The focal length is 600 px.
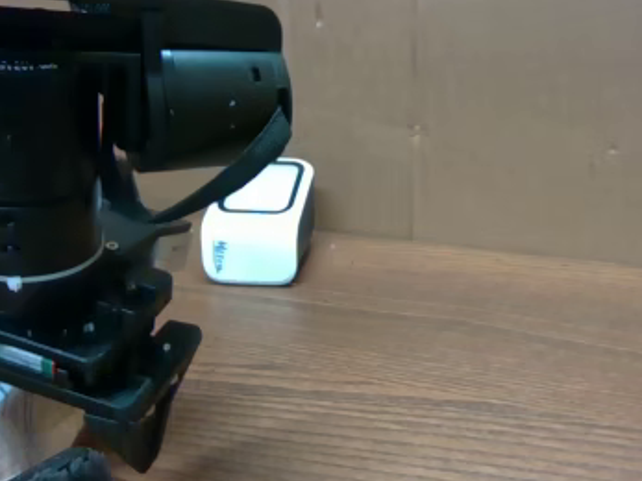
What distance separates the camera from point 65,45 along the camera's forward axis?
0.22 metres

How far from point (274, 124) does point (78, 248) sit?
91mm

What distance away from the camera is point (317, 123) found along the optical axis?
653 mm

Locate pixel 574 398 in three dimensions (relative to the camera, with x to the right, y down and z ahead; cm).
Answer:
(17.5, 10.9, 39.2)

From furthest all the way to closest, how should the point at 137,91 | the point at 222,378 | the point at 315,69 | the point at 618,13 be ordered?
1. the point at 315,69
2. the point at 618,13
3. the point at 222,378
4. the point at 137,91

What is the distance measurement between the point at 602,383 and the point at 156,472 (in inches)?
11.87

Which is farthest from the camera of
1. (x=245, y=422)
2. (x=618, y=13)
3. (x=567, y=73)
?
(x=567, y=73)

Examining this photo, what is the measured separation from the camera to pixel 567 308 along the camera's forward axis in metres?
0.50

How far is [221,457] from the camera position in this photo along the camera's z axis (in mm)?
367

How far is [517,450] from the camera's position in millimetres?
352

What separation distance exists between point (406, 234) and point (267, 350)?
250mm

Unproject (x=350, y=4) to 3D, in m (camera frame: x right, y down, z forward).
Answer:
(0.031, -0.229, 0.590)

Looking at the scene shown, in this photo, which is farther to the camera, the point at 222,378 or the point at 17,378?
the point at 222,378

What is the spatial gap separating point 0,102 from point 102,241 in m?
0.07

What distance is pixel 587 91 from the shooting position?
1.746ft

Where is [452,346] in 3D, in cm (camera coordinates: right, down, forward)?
(10.4, 8.4, 46.0)

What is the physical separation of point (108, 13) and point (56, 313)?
117 mm

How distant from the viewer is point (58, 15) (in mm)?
213

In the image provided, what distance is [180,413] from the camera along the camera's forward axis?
41.0 cm

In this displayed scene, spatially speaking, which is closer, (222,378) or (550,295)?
(222,378)

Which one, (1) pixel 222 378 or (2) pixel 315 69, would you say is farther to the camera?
(2) pixel 315 69

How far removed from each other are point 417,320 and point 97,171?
1.039ft

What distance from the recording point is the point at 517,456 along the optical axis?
0.35m
